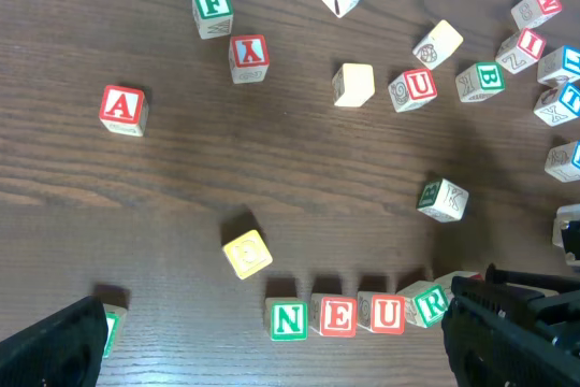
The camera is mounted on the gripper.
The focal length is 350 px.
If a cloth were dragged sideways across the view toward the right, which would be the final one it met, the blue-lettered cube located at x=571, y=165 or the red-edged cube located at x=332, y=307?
the blue-lettered cube
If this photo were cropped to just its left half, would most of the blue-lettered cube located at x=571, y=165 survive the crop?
no
